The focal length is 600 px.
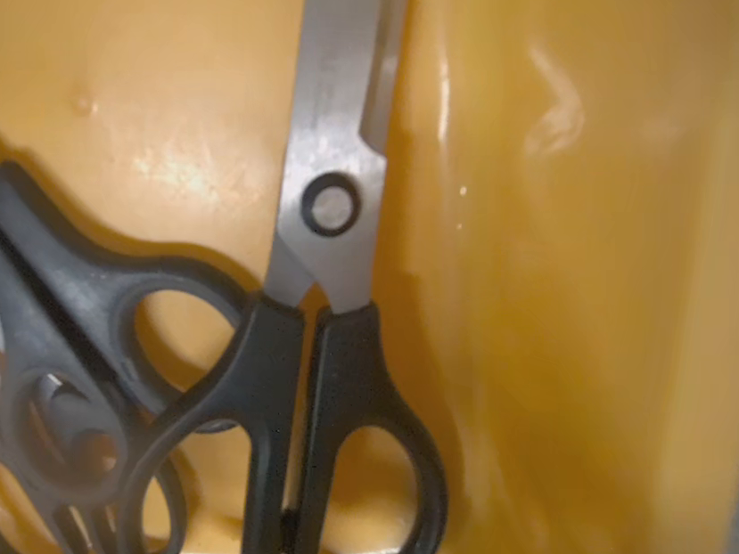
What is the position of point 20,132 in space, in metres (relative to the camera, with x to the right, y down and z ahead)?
(-0.066, -0.025, 0.104)

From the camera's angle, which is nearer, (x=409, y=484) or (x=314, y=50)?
(x=314, y=50)

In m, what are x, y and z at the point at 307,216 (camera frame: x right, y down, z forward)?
(-0.011, -0.009, 0.098)

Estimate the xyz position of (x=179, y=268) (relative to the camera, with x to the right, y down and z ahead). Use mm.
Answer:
(-36, -1, 108)

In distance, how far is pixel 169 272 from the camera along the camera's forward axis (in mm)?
107

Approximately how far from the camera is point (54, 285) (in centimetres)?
10.8

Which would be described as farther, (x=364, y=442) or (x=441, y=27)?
(x=364, y=442)

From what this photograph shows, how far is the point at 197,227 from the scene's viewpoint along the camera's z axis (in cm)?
10.9

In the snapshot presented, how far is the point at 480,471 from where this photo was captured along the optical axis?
11.6cm

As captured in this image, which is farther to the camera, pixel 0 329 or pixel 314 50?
pixel 0 329

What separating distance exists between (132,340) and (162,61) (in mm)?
50

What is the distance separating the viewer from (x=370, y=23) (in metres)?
0.091

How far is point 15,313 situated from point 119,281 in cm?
2.4

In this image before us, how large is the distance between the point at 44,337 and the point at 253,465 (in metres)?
0.048

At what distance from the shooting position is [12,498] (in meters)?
0.133

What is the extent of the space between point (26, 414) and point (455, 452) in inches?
3.56

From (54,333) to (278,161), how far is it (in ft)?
0.179

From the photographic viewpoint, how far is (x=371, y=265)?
0.102 meters

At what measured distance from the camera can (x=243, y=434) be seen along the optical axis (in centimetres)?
12.4

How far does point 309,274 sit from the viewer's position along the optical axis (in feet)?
0.334

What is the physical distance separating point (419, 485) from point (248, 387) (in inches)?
1.50
